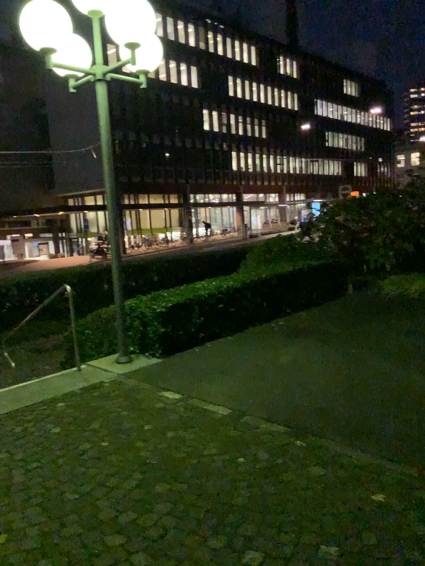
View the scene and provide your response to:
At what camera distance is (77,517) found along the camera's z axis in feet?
8.32

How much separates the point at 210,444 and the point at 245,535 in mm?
1017

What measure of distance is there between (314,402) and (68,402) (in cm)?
219

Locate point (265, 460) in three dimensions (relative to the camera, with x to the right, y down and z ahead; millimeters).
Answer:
(345, 1170, 3014)

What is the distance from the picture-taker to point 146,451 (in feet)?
10.7

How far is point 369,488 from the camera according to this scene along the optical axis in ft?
8.54

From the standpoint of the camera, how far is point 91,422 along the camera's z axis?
381 cm

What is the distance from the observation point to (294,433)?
3.37 m

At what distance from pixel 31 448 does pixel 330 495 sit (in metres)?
2.13

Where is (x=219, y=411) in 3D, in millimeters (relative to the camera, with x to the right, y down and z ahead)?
(62, 1105, 3875)

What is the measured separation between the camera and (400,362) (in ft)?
15.9

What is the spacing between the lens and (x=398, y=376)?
445 cm

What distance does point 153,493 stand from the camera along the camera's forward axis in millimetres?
2715

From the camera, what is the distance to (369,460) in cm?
292

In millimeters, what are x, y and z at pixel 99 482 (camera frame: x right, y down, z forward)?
(-683, 1254, 2883)
